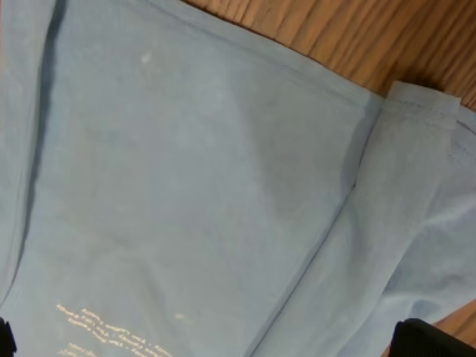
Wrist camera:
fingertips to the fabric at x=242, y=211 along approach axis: 16 centimeters
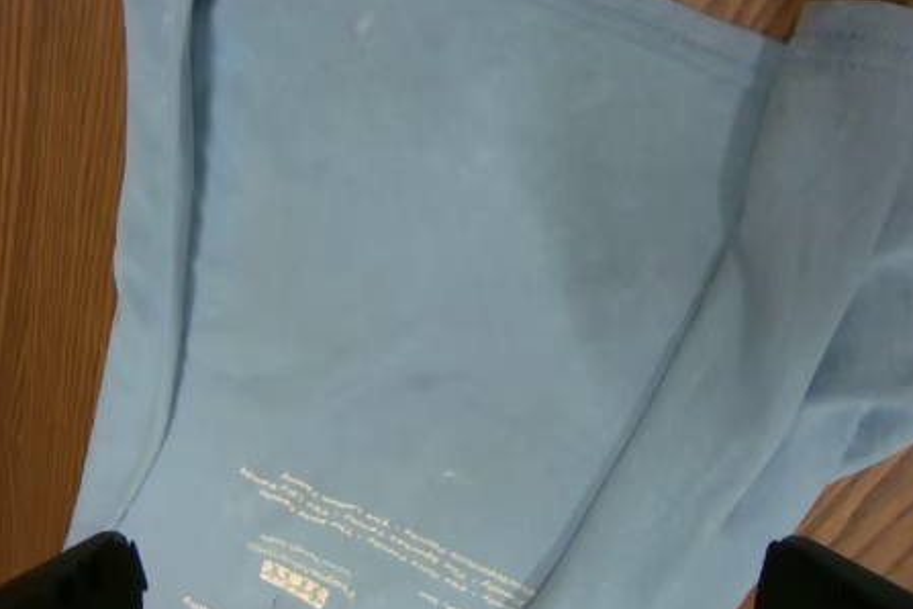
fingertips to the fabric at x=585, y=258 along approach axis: 16 centimeters
